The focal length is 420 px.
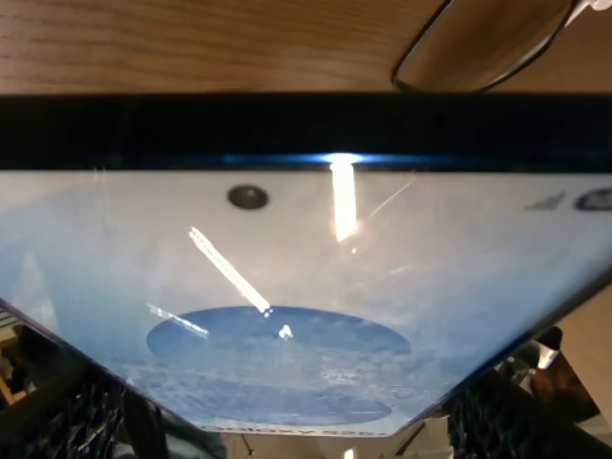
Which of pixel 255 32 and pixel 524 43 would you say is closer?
pixel 255 32

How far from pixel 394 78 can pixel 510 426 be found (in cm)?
31.0

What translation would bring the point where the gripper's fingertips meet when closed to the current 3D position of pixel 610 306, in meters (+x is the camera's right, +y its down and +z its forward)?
(0.574, 0.111, 0.697)

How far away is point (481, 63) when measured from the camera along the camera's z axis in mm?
430

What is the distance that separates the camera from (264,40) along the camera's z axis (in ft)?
0.695

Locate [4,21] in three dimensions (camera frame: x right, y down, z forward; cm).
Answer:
(-9.9, -6.9, 13.1)

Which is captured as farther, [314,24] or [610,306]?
[610,306]

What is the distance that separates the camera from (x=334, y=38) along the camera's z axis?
0.247 meters

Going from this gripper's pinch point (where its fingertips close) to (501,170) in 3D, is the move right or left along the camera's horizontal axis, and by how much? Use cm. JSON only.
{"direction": "right", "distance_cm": 2.4}

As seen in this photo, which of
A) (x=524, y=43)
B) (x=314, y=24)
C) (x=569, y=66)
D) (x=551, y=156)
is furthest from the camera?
(x=569, y=66)

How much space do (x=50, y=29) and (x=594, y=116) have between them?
168 mm

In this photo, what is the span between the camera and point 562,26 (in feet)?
1.380

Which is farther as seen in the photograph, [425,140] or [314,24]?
[314,24]

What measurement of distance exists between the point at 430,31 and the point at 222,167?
311 millimetres

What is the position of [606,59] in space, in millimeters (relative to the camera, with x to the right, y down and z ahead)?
(509, -289, 717)

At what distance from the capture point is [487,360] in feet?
0.262

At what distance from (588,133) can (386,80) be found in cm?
32.4

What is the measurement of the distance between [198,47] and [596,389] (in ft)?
3.224

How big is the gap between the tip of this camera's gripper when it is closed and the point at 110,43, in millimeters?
147

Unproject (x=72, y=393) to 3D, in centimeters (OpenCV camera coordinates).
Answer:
(-5.0, 3.5, 8.7)

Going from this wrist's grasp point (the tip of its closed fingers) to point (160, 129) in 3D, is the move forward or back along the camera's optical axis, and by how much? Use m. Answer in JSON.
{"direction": "back", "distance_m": 0.052}

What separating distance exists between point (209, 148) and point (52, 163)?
1.7 centimetres

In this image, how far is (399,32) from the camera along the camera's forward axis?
28.1 centimetres

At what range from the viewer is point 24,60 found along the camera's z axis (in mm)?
148

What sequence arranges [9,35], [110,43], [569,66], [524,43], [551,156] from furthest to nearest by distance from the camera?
[569,66], [524,43], [110,43], [9,35], [551,156]

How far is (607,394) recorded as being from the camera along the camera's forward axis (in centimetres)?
82.3

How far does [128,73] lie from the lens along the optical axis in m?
0.181
